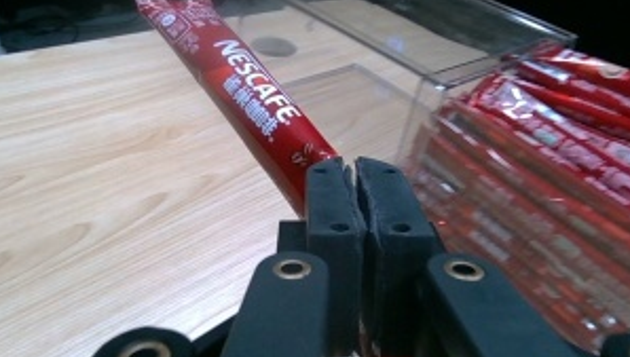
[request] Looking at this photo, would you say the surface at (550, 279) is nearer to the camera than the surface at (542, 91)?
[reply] Yes
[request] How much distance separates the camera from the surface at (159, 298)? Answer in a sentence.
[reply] The distance from the camera to the surface at (159, 298) is 0.24 meters.
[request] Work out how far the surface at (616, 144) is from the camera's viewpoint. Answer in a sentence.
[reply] In camera coordinates, the surface at (616, 144) has a depth of 0.24 meters.
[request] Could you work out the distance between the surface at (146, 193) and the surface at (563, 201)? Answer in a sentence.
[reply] Going straight from the surface at (146, 193) to the surface at (563, 201) covers 0.24 meters.
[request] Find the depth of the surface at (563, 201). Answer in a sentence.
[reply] Seen from the camera, the surface at (563, 201) lies at a depth of 0.22 meters.
